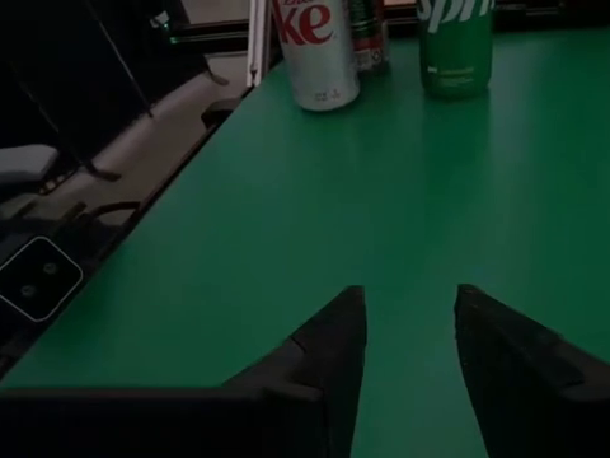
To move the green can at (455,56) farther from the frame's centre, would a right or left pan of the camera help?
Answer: left
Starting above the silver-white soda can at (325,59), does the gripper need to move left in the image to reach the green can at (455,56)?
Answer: no
